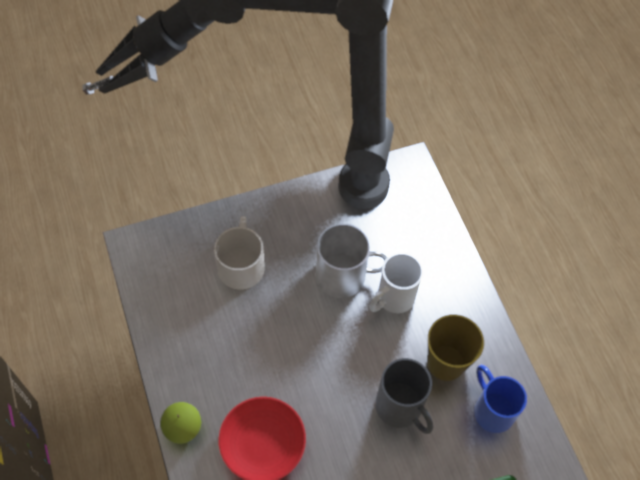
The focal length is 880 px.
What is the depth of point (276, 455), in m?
1.408
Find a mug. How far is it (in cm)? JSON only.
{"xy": [400, 275], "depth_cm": 155.1}
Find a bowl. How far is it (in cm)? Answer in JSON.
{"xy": [262, 439], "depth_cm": 141.9}
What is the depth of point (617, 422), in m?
2.197
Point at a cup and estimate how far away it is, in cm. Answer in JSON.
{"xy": [453, 346], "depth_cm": 150.0}
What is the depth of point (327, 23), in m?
2.795
